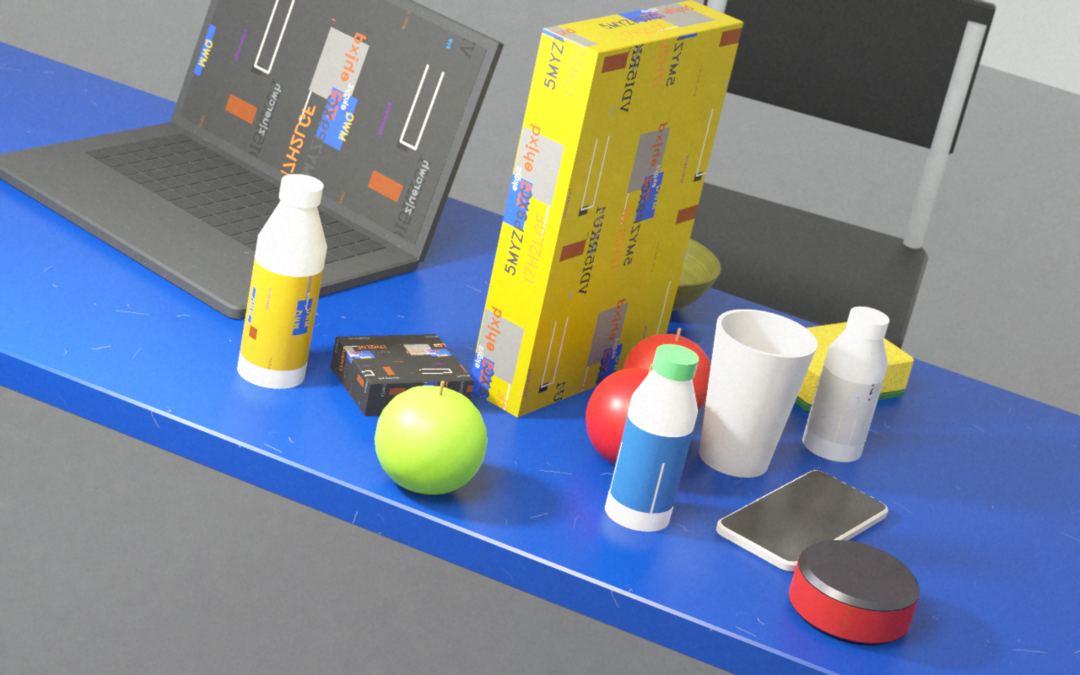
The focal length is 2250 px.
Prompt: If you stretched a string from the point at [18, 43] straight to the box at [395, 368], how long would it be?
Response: About 3.30 metres

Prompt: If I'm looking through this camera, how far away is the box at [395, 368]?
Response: About 1.68 metres

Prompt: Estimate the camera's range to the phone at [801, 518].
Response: About 1.64 metres

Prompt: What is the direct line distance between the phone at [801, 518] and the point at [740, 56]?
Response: About 1.86 metres

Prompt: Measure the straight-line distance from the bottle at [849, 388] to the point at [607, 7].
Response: About 4.22 metres

